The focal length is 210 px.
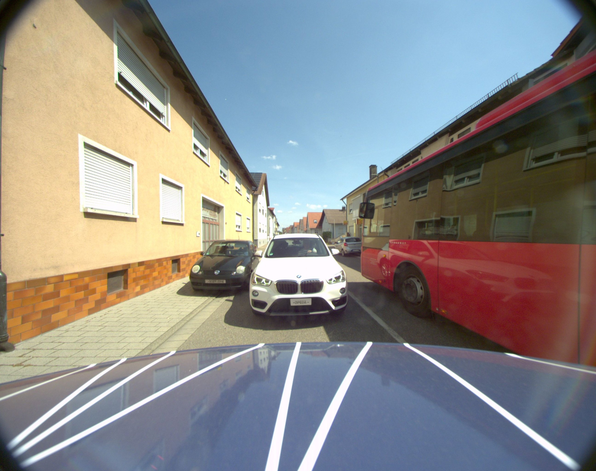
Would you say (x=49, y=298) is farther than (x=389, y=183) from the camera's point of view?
No

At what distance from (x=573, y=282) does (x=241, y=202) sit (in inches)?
685

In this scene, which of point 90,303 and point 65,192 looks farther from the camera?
point 90,303

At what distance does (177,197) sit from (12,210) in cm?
461

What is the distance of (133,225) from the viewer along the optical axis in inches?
206

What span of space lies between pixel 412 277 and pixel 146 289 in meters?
6.51

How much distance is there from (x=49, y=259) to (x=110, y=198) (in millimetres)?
1758

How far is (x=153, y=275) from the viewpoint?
5851 millimetres

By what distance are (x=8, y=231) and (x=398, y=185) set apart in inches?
253

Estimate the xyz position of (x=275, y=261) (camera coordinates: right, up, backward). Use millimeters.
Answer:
(-673, -650, -5869)

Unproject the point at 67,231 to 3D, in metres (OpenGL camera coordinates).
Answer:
(-4.06, 0.12, -3.66)

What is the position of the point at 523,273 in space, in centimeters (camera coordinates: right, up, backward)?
(219, -35, -205)

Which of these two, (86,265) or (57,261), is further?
(86,265)

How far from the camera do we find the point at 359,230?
24.8 metres

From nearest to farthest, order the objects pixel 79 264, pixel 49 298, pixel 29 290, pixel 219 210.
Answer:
pixel 29 290 → pixel 49 298 → pixel 79 264 → pixel 219 210

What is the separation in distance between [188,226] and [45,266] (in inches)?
190

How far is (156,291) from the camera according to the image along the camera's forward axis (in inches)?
235

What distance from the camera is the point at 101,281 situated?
422cm

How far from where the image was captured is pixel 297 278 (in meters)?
3.69

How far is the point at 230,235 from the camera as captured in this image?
13.9m

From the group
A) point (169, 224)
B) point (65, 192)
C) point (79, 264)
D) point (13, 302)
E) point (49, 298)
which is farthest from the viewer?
point (169, 224)

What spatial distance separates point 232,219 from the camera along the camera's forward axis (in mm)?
14454

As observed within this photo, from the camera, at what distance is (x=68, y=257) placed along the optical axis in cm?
367
